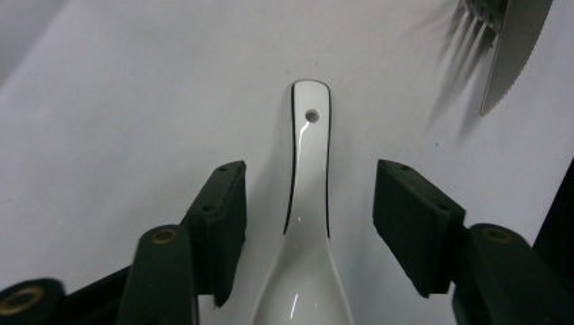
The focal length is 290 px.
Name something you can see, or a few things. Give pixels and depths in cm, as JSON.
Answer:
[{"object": "pierced handle", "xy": [307, 203], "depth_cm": 12.8}]

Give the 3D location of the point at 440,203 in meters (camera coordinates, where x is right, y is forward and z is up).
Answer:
(0.038, 0.073, -0.010)

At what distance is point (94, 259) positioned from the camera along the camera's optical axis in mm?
120

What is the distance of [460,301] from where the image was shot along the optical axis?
0.067 metres

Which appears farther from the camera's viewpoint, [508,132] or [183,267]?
[508,132]

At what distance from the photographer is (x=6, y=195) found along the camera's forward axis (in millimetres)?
119

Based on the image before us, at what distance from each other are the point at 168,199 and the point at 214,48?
71 mm

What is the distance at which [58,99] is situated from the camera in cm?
12.5

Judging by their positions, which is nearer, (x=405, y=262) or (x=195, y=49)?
(x=405, y=262)

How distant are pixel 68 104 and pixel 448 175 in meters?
0.175

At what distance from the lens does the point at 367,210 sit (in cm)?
13.4

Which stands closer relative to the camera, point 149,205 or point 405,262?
point 405,262

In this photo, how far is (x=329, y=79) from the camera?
139 mm

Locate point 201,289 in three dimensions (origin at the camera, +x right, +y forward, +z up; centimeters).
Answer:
(-2.0, 6.9, -3.0)

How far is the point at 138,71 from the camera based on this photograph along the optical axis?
0.130 metres

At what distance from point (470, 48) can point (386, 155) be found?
0.238 ft

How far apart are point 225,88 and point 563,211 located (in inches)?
6.87

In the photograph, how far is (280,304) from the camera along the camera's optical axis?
122 mm
